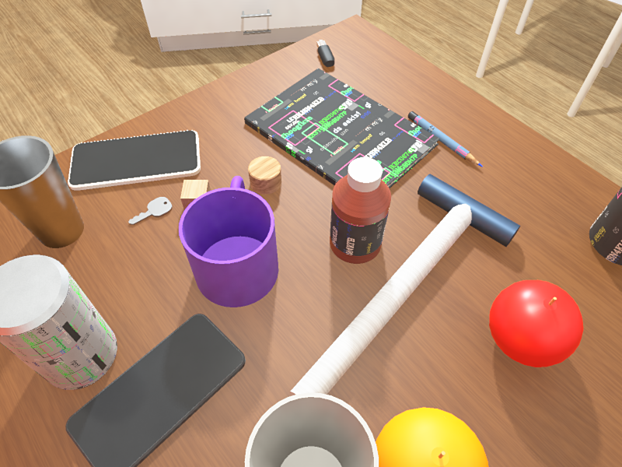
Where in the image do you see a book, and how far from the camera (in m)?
(340,129), 0.620 m

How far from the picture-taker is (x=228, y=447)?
413 mm

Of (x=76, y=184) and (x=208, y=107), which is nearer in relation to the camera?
(x=76, y=184)

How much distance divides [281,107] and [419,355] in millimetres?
356

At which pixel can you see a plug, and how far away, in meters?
(325,54), 0.703 meters

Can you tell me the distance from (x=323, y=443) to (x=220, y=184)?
0.309 metres

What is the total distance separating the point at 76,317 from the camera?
1.243 feet

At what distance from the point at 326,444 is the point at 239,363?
0.104 metres

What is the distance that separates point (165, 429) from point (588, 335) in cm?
39.2

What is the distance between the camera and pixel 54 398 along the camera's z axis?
436mm

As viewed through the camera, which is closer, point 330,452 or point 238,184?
point 330,452

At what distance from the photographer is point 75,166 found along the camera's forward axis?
0.584 metres

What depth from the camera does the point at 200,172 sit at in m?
0.591

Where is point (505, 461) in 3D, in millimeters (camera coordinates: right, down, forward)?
(159, 185, 408)

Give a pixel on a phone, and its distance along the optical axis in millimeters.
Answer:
[155,395], 429 millimeters

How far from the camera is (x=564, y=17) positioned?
2275 millimetres

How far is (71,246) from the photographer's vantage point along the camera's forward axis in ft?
1.735

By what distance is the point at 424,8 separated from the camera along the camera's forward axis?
2315mm

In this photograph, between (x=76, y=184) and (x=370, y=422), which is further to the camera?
(x=76, y=184)

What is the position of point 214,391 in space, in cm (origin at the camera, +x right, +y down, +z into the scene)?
(-8.3, 13.7, 43.4)
